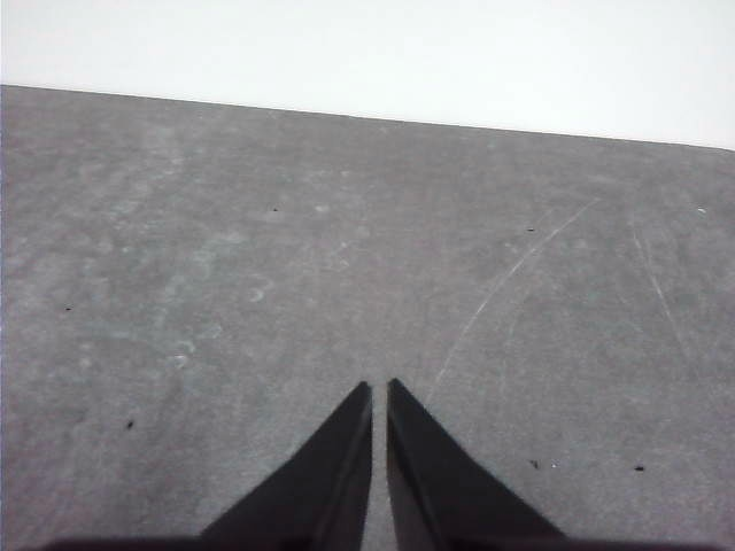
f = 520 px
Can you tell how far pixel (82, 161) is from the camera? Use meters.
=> 0.493 meters
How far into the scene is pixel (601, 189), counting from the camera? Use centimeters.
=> 55.2 centimeters
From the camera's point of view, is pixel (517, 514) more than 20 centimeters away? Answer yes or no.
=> no
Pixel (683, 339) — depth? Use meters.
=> 0.349 meters
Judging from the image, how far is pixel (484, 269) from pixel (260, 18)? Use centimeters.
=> 42.8 centimeters
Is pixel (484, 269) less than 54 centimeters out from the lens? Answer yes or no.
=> yes
